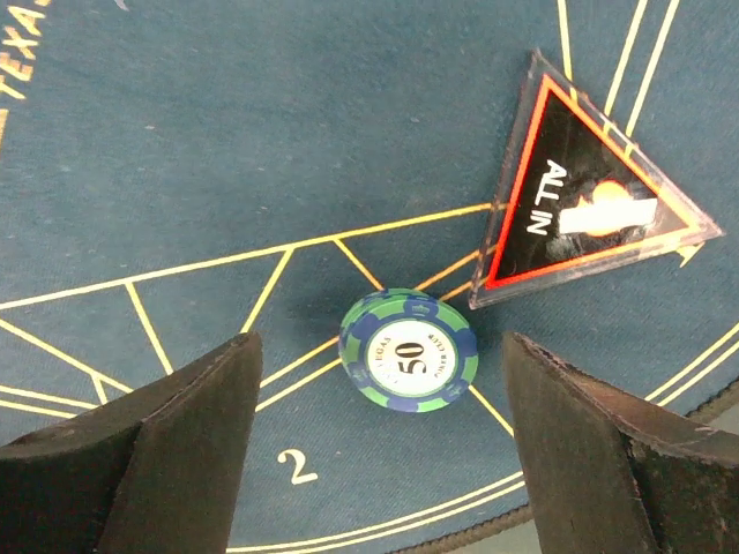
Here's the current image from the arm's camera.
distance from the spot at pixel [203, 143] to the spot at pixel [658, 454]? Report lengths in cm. About 13.3 centimeters, straight-line.
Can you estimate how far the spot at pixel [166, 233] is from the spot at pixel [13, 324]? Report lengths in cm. They're about 7.4 centimeters apart.
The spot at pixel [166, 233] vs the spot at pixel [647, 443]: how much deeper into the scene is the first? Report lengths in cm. My estimate is 8.8 centimeters.
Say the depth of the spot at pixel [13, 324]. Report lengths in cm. Somewhere near 18.1 centimeters.
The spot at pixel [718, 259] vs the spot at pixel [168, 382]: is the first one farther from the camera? Yes
